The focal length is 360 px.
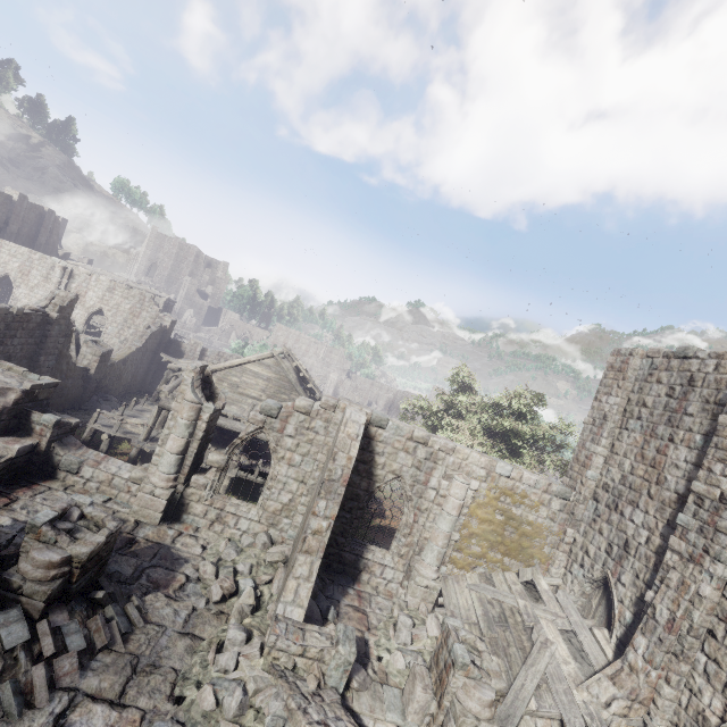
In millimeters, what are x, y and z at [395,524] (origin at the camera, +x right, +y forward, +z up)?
(2222, 24953, -11034)

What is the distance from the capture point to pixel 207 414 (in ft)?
41.6

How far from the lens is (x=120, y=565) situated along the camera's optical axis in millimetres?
10102

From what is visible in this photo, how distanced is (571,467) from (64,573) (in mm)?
16519

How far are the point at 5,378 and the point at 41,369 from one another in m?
9.99

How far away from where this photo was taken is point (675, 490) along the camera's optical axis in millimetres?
10906

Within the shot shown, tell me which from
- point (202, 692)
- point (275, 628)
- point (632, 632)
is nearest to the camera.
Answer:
point (202, 692)

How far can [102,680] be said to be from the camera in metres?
7.18

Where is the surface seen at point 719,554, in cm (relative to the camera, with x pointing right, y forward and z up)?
(873, 891, -469)

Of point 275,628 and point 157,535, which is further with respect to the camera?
point 157,535

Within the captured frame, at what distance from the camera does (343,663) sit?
845 cm

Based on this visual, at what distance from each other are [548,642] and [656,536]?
4.55m

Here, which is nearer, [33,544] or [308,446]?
[33,544]

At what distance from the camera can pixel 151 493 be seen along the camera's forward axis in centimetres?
1218

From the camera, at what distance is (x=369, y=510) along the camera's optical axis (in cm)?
2566

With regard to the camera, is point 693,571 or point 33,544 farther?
point 693,571

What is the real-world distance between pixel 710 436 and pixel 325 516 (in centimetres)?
1135

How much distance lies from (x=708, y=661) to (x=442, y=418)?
15382mm

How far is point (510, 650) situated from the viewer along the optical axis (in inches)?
429

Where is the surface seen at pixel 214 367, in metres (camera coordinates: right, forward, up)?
(-8.60, 20.92, -0.23)

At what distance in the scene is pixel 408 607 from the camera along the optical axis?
511 inches

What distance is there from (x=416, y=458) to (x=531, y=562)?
243 inches

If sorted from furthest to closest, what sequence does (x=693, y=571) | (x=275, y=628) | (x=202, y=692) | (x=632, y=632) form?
(x=632, y=632)
(x=693, y=571)
(x=275, y=628)
(x=202, y=692)
